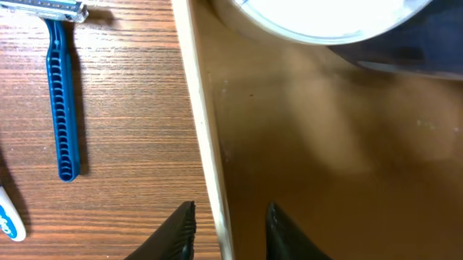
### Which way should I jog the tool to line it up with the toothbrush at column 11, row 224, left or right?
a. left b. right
a. left

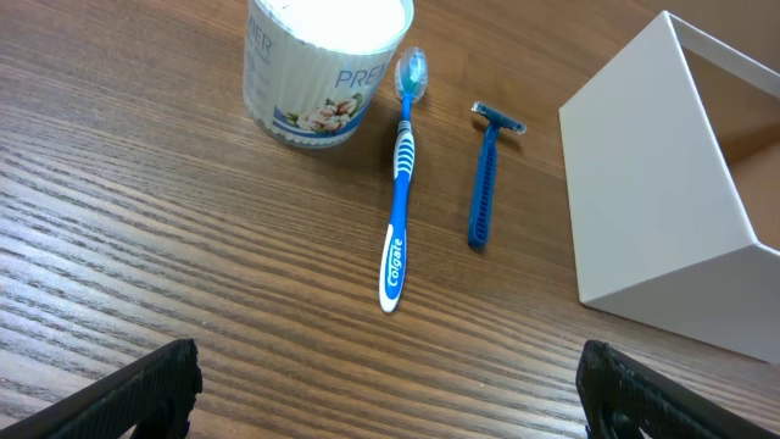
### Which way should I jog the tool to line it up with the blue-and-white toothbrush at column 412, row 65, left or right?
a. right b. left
a. right

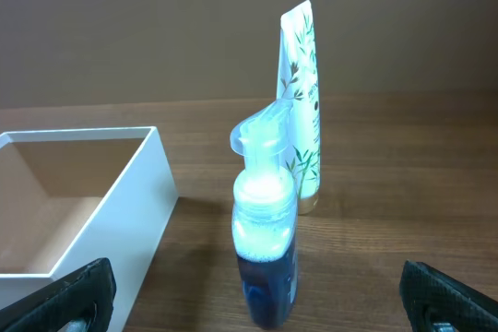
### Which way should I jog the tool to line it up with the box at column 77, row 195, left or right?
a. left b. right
a. left

